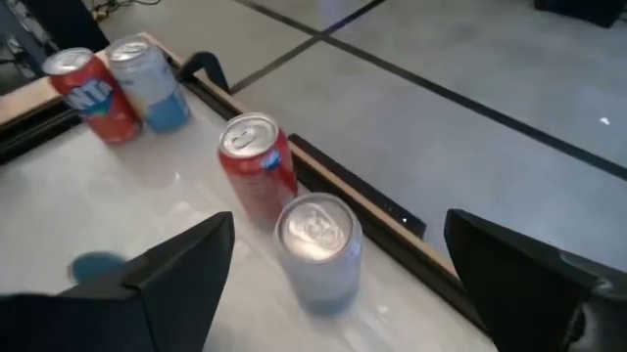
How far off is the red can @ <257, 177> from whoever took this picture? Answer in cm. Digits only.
28.9
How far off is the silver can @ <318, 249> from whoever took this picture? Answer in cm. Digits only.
23.2
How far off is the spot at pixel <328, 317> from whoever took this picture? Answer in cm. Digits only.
30.8
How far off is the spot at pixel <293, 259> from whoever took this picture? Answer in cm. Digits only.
23.1
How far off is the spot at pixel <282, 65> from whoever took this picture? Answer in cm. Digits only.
211.2
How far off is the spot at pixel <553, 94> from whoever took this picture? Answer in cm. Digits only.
176.3
